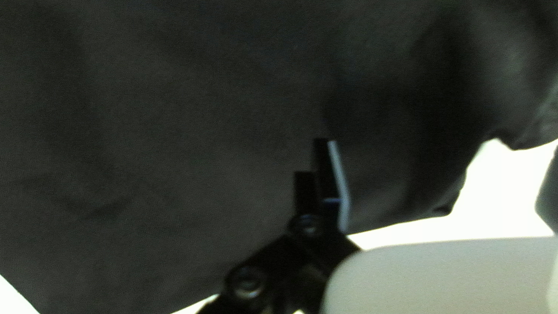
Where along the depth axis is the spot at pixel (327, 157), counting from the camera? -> 0.128 m
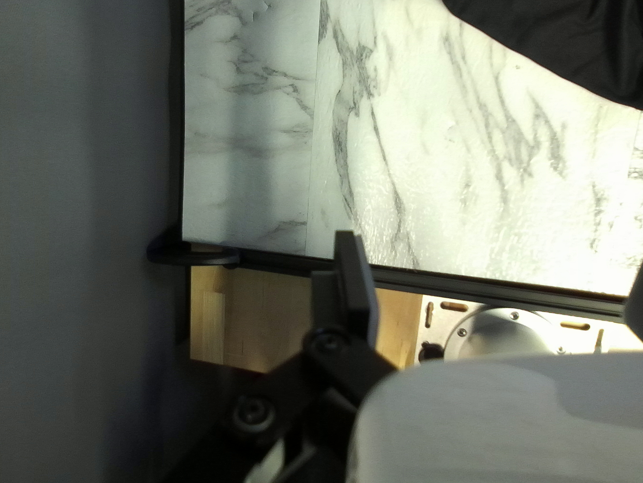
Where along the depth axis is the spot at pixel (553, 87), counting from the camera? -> 0.472 m
